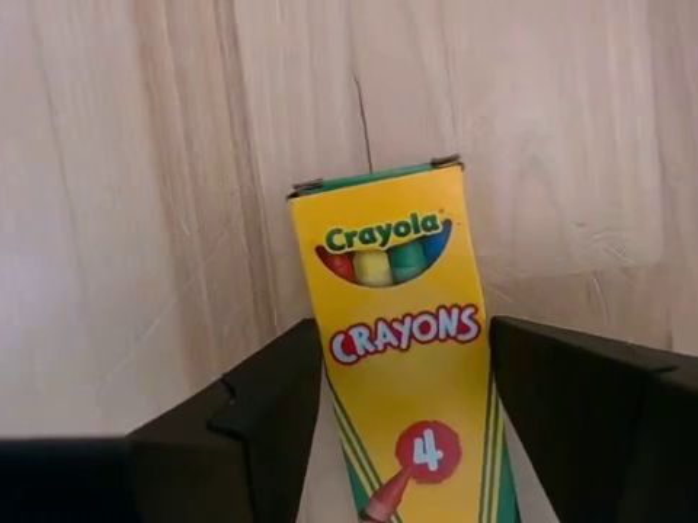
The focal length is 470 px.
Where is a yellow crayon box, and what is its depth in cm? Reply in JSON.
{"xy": [380, 220], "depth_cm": 9.7}
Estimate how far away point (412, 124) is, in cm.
10.8
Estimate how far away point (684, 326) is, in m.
0.11
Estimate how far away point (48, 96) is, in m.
0.11
